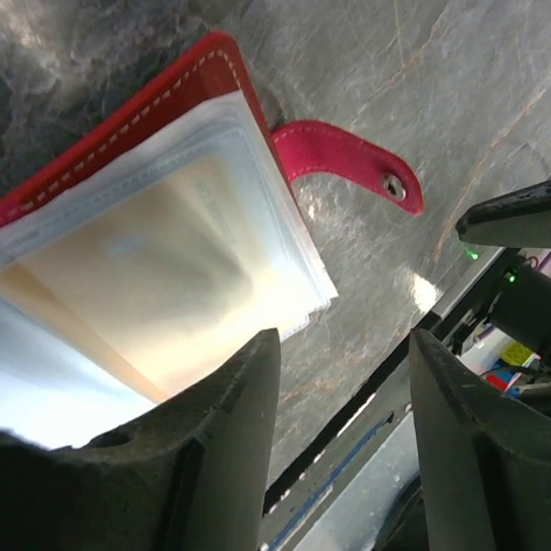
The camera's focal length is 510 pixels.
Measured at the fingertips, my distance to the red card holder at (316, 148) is 2.2 inches.
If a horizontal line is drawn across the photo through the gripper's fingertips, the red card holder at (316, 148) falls above it.
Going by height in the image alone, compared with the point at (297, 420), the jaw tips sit higher.
